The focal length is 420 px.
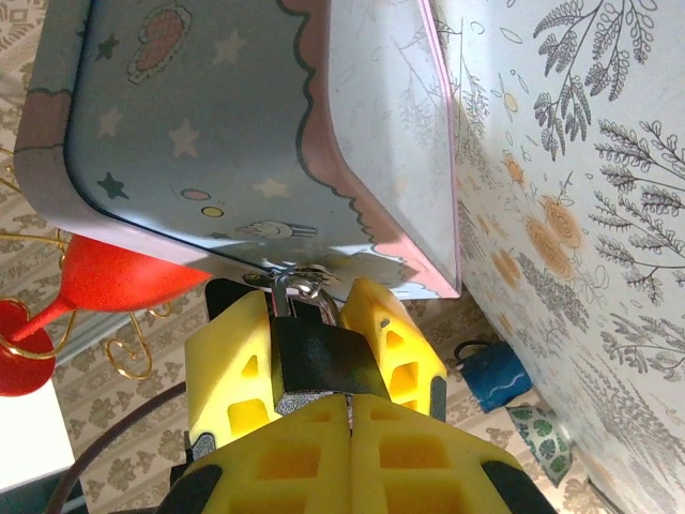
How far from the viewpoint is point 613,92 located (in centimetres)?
11.8

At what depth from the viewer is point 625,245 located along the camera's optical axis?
0.524 ft

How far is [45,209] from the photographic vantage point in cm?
10.1

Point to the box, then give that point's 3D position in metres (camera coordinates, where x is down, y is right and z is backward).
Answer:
[247,129], at (-0.025, -0.019, -0.081)

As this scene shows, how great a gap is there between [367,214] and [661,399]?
0.685 feet

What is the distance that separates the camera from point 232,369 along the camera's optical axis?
0.107m

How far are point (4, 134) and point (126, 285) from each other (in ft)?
1.191

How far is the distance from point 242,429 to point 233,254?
50 mm

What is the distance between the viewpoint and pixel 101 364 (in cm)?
99.8

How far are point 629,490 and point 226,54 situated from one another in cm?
52.8

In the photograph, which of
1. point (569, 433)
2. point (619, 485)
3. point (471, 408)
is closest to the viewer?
point (619, 485)

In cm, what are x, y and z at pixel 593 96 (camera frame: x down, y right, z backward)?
(-4.9, 7.6, -12.8)

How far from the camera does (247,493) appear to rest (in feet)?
0.192

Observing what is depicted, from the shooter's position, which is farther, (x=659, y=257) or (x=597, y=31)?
(x=659, y=257)

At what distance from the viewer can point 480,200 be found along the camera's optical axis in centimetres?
32.4

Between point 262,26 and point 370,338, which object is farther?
point 370,338

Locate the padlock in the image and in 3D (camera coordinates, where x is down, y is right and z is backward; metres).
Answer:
[321,362], at (0.028, -0.006, -0.110)

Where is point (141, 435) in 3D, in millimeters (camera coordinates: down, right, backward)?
(396, -452, -917)

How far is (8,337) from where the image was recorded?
0.270 metres
